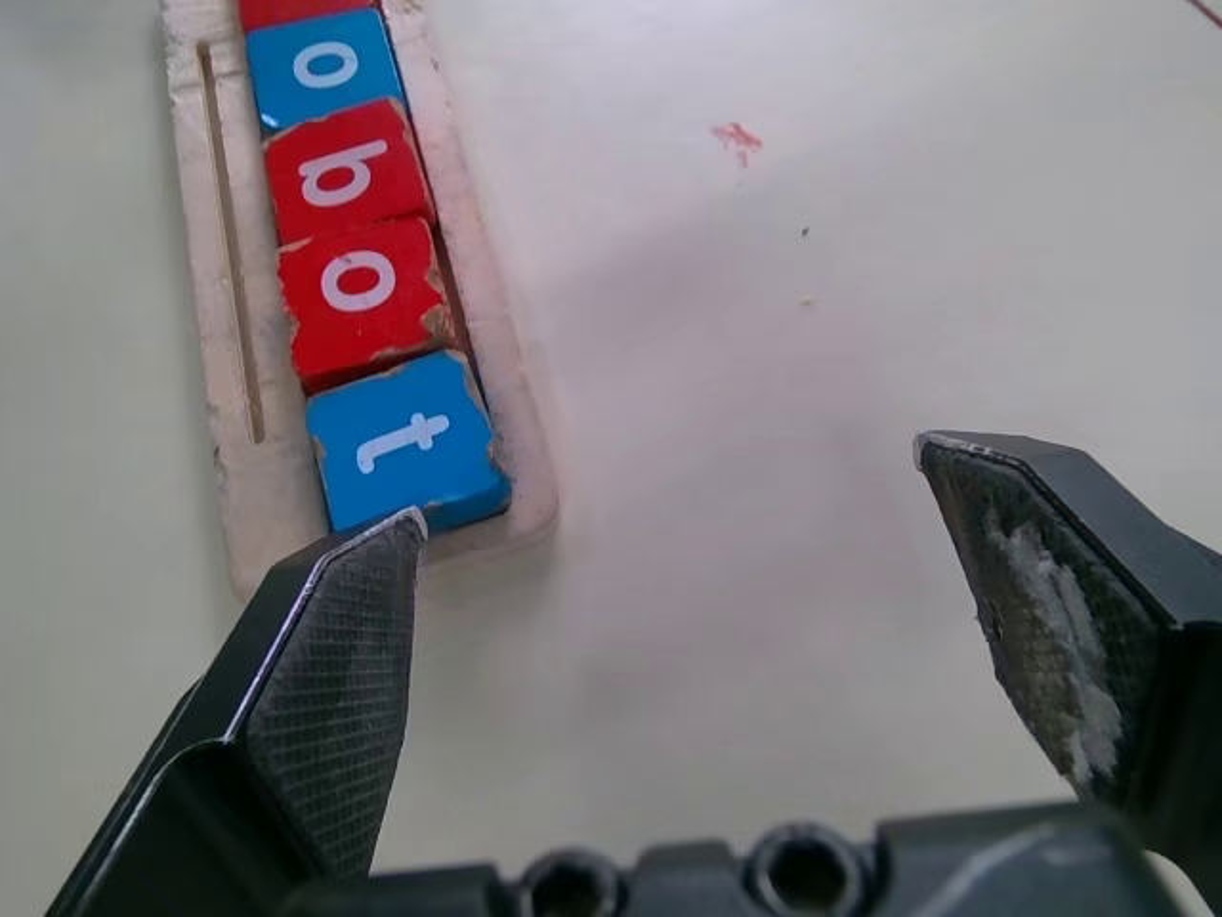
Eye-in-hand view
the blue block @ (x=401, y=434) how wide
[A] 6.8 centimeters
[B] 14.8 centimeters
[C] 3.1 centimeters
[C]
